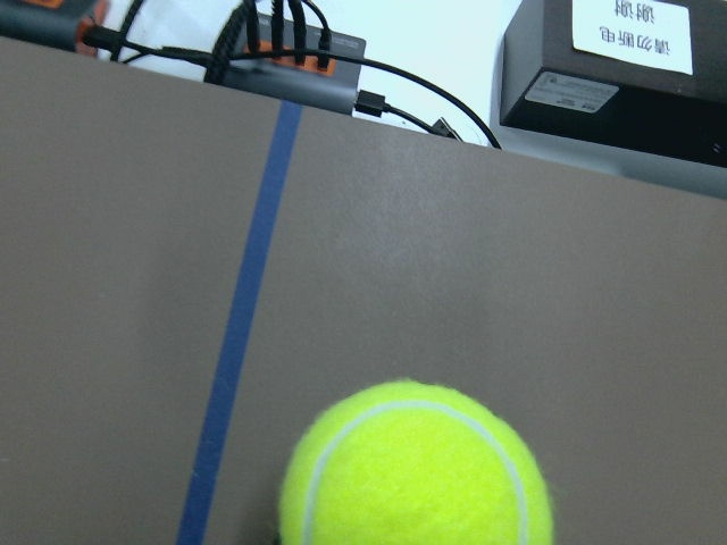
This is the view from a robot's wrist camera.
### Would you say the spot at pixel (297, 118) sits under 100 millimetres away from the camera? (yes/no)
No

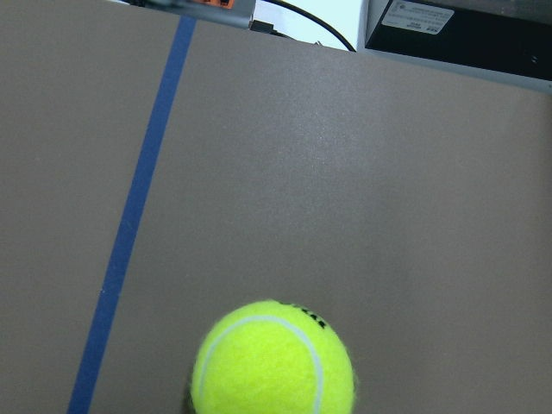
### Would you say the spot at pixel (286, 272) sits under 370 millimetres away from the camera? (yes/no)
Yes

